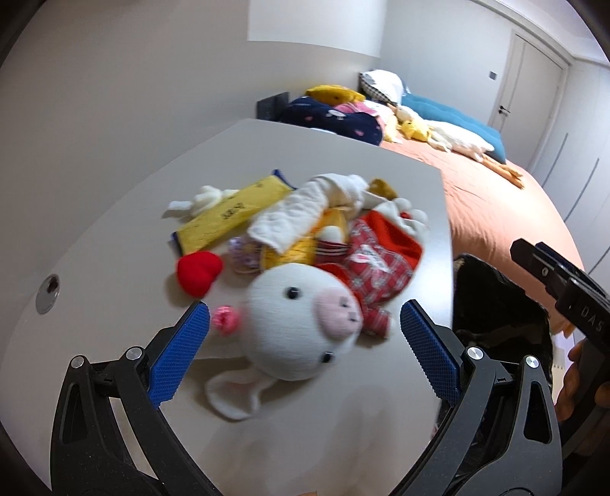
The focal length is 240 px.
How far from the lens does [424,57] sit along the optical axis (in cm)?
183.1

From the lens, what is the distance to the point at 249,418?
0.141 m

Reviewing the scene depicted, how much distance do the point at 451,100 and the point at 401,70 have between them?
691 mm

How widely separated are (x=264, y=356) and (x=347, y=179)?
21.0 cm

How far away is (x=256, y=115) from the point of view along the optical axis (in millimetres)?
577

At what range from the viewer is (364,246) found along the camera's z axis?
0.696 feet

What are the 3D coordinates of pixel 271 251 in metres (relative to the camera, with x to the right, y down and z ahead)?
(-0.033, 0.007, 0.223)

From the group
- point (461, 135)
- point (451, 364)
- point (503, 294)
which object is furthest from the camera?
point (461, 135)

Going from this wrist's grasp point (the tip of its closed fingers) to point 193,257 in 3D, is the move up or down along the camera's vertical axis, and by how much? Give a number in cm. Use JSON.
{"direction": "up", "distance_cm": 2.1}

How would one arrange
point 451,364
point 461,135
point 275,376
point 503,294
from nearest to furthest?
point 451,364 → point 275,376 → point 503,294 → point 461,135

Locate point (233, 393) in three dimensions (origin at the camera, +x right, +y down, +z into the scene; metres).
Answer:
(-0.053, 0.109, 0.141)

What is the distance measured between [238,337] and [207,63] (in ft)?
1.595

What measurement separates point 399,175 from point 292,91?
21.66 inches

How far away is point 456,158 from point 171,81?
1.543 m

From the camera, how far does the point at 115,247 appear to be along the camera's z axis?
0.236m

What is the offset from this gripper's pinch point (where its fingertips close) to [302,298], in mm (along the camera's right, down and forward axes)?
(-2, -1, 12)

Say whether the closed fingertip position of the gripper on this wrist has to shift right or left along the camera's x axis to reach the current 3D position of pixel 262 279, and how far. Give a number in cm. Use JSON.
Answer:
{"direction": "left", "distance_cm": 3.0}

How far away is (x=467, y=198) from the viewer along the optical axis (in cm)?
92.7

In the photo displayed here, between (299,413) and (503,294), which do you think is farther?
(503,294)

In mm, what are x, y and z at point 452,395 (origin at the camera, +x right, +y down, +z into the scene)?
(49, 50, 55)

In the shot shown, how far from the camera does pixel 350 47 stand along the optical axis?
1035mm

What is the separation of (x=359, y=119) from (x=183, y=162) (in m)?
0.484

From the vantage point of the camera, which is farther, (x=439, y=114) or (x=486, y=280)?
(x=439, y=114)

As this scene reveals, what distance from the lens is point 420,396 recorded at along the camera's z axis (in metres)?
0.158

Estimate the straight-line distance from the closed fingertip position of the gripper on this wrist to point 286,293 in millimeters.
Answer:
19

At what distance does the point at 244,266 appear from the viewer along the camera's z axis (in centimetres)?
23.0

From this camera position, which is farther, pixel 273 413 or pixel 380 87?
pixel 380 87
